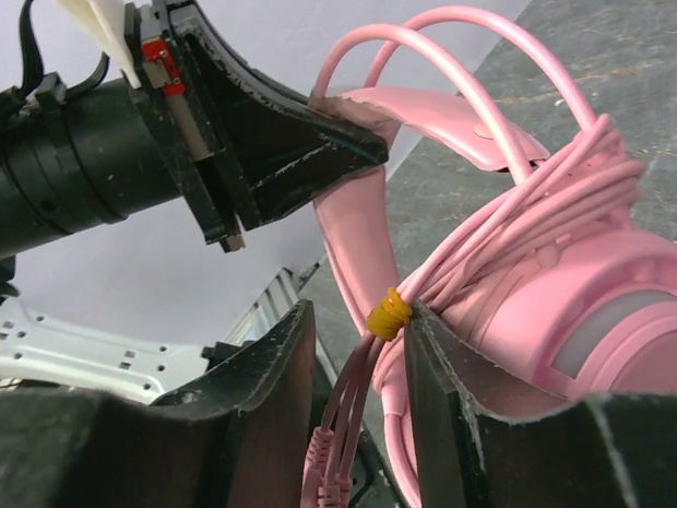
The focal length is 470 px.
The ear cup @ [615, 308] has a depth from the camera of 125 mm.
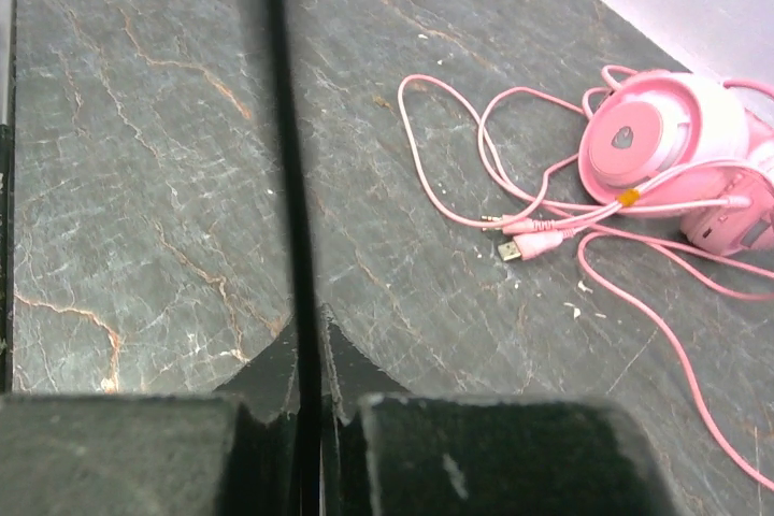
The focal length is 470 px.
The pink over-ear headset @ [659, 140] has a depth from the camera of 308 mm.
